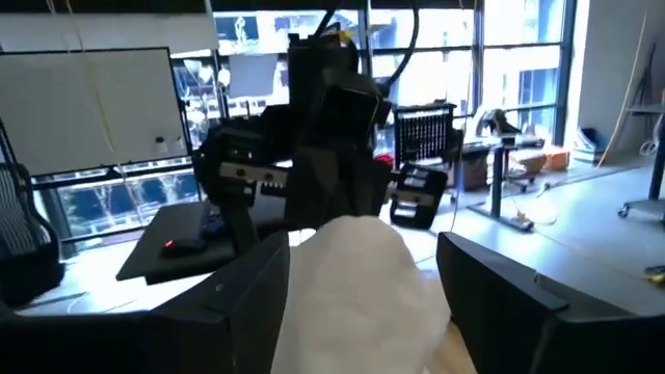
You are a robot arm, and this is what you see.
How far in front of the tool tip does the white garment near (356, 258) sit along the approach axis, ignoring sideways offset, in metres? 0.049 m
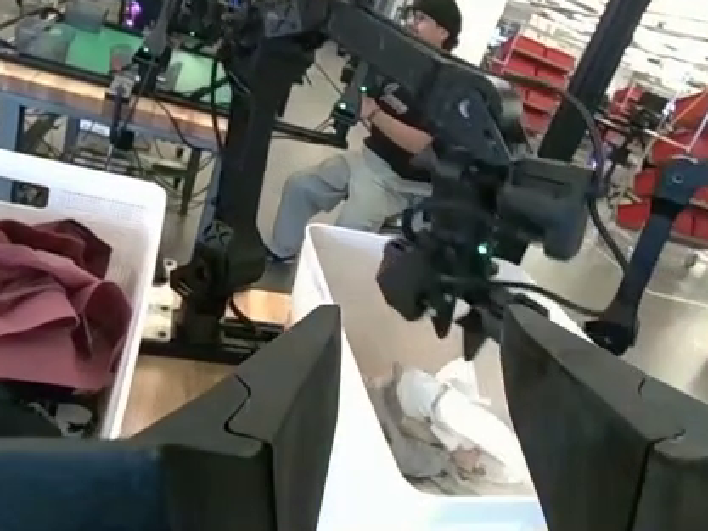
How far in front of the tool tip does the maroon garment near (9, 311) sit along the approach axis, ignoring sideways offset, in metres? 0.265 m
